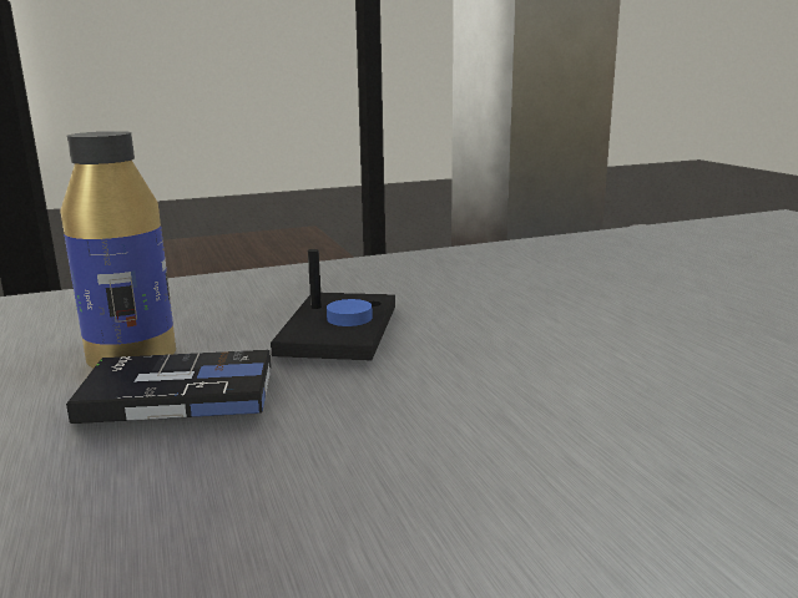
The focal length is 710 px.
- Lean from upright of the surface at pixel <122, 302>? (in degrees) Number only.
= 0
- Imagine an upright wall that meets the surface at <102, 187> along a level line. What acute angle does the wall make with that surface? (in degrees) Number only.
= 24
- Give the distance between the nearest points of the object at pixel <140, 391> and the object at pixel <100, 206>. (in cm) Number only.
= 0.7
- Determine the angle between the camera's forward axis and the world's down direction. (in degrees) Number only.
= 71
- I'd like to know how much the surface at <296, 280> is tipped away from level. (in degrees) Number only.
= 0
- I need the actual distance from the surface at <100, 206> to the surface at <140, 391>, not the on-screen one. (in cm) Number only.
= 9.5
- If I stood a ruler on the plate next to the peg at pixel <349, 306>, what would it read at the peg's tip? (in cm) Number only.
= 0.7
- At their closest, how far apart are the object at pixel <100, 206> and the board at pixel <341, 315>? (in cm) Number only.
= 5.5
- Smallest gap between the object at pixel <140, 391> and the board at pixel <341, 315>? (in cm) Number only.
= 1.6
